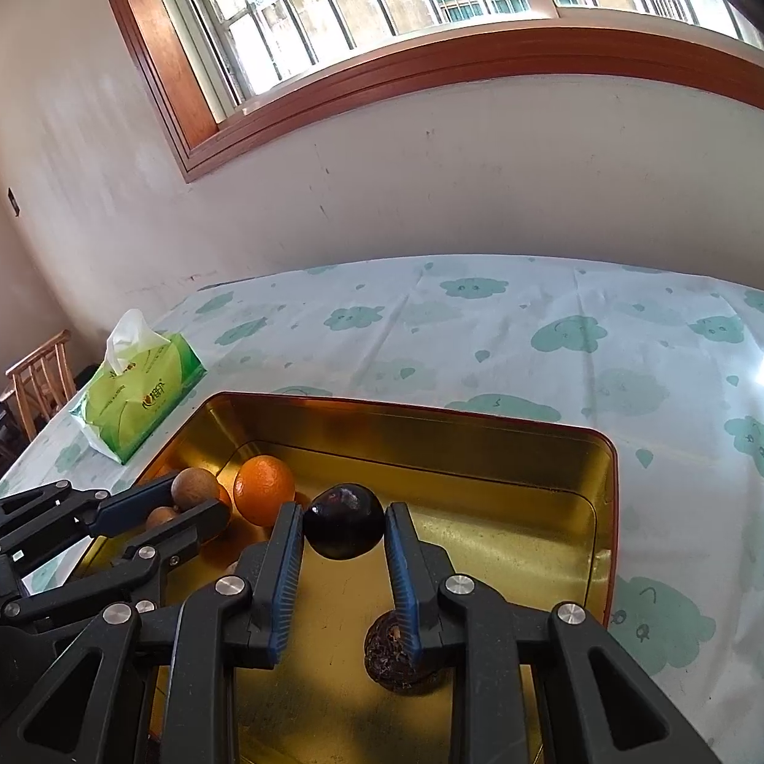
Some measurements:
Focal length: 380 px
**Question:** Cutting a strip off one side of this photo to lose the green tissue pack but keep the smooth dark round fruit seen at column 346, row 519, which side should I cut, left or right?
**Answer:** left

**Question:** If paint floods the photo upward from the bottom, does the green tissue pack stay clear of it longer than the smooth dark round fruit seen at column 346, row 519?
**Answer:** yes

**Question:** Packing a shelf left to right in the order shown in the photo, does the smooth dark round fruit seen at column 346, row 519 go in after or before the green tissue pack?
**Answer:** after

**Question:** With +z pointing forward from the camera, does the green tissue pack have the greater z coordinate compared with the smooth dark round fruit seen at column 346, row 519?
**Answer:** yes

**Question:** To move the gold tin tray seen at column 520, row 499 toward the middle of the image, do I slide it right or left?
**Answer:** left

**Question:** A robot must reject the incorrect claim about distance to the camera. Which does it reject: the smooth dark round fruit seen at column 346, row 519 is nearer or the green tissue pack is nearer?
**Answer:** the green tissue pack is nearer

